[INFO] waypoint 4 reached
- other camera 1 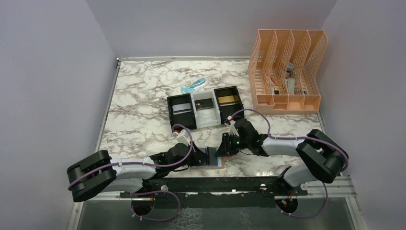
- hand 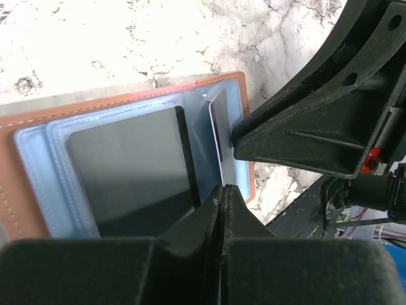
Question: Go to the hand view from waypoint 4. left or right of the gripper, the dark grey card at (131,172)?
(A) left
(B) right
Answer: A

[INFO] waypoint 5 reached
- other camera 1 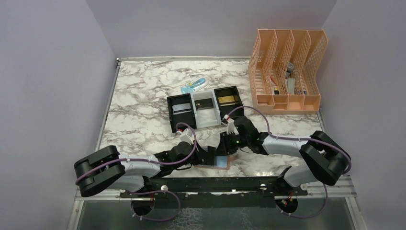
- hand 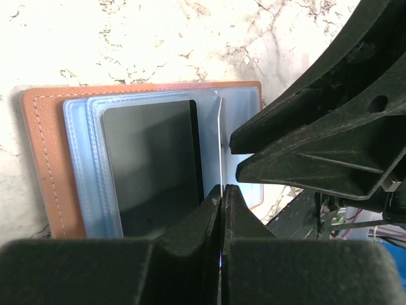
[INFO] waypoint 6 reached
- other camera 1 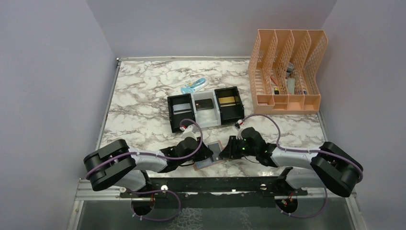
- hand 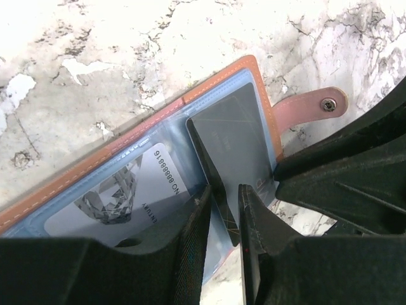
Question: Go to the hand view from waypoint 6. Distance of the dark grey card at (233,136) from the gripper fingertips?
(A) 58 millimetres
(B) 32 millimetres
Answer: B

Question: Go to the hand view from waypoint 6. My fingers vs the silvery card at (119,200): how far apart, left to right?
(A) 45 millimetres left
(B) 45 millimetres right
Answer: A

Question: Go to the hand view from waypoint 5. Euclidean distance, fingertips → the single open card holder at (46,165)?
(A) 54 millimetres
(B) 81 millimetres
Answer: B

